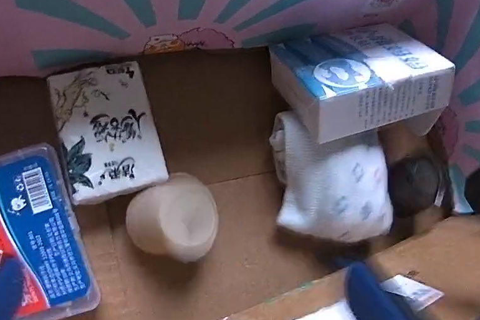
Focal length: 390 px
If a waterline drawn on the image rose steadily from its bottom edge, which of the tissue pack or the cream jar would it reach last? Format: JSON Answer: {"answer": "the tissue pack"}
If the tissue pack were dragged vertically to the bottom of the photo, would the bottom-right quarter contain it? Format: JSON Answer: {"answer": "no"}
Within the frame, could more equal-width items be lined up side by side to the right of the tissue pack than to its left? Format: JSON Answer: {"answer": "yes"}
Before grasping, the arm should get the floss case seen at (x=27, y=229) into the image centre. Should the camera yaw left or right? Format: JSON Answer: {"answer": "left"}
